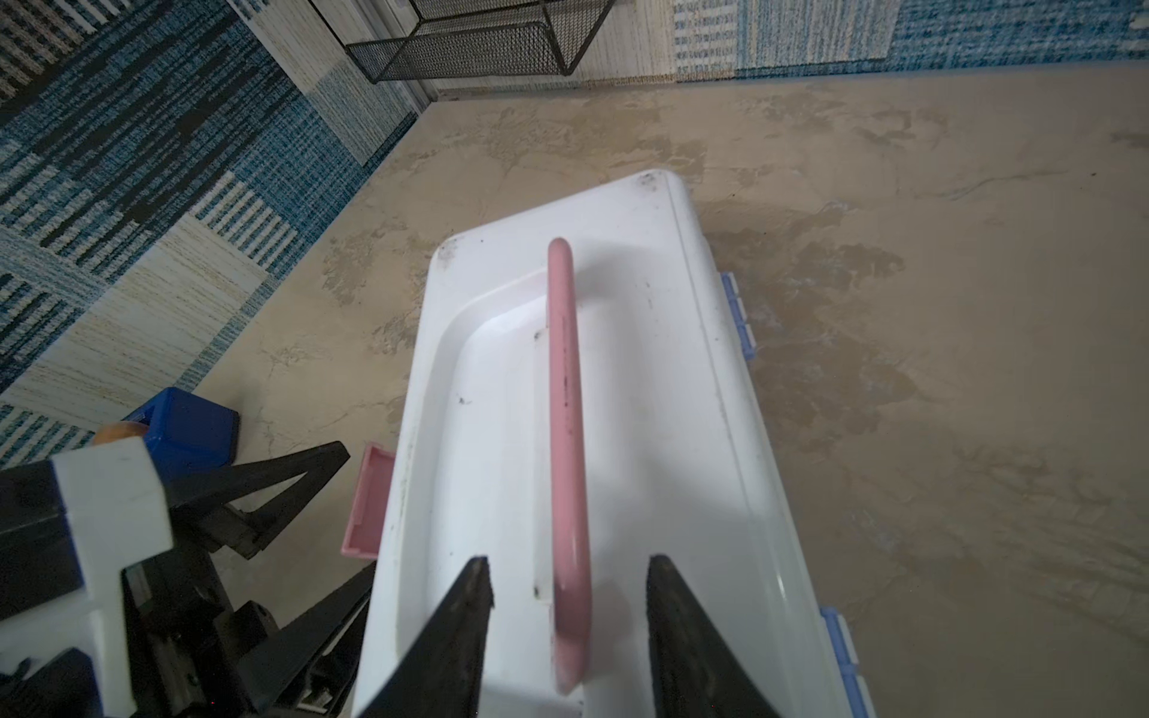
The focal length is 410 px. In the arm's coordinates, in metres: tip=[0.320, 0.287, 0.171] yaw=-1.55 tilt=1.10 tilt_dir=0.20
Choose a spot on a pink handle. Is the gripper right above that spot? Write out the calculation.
Pink handle: pixel (568, 462)
Going straight down, the gripper lands at: (563, 585)
Offset right in the image ≈ 0.004 m
Offset up in the image ≈ 0.025 m
Image right, in the arm's axes = (cos(yaw), sin(yaw)) = (cos(-1.55), sin(-1.55)) = (0.021, -1.000)
Image up, in the arm's axes = (-sin(yaw), cos(yaw)) = (1.000, 0.021)
Move = offset right × image right + offset up × image up = 0.004 × (0.021, -1.000) + 0.025 × (1.000, 0.021) = (0.025, -0.003) m
Target = tip + move = (0.320, 0.287) + (0.025, -0.003) = (0.345, 0.284) m
Distance to move = √(0.025² + (-0.003)²) = 0.025 m
Lined up (within 0.02 m)? 0.025 ≥ 0.02, so no
